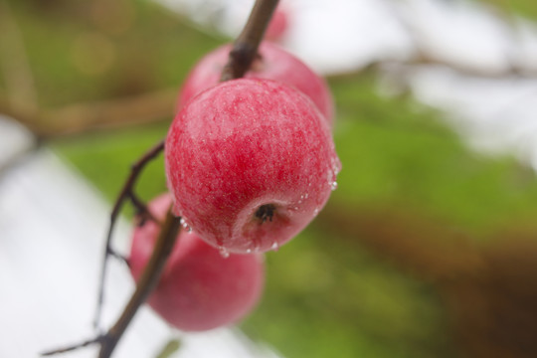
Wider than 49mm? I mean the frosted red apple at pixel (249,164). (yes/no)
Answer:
yes
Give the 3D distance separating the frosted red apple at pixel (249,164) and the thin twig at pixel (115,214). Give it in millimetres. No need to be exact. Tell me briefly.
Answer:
It's about 83mm.
